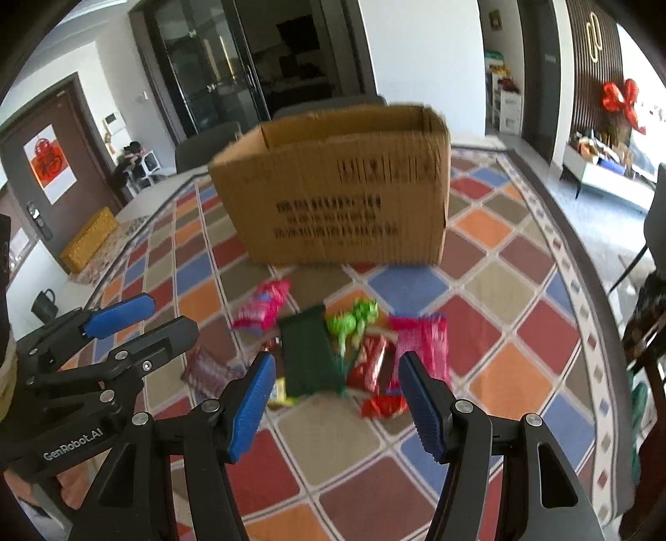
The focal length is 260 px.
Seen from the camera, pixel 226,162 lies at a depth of 207 mm.
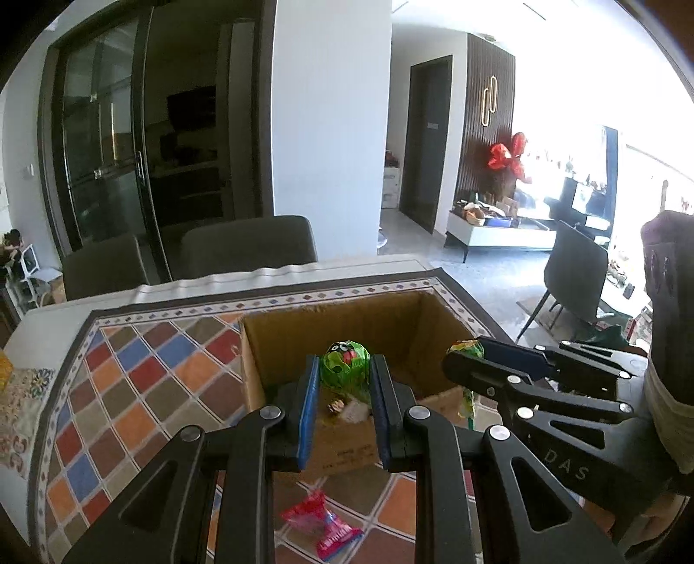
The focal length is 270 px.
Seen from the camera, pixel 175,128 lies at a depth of 2298 mm.
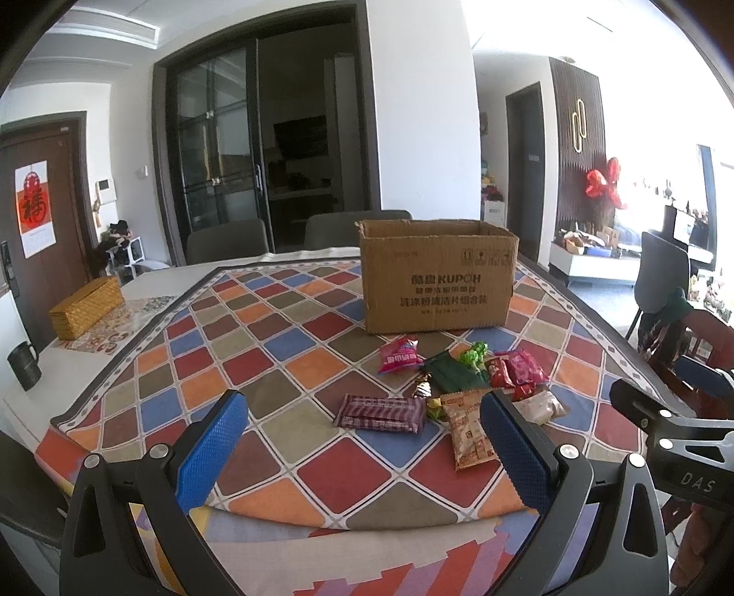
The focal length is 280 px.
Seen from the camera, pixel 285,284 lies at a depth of 647 mm.
